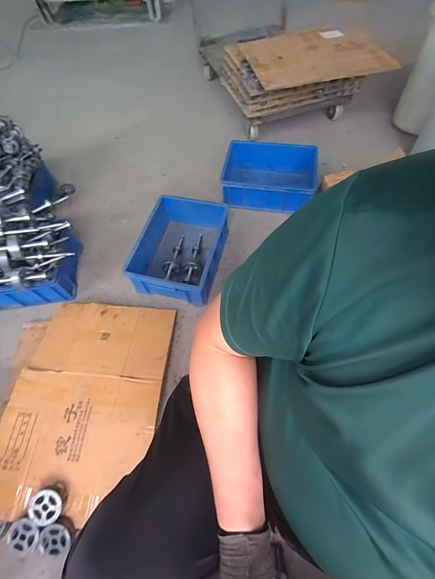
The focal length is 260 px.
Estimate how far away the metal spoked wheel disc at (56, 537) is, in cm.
64.4
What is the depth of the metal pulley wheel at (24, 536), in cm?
65.2
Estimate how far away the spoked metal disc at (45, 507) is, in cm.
66.0
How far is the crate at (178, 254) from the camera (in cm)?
103.8
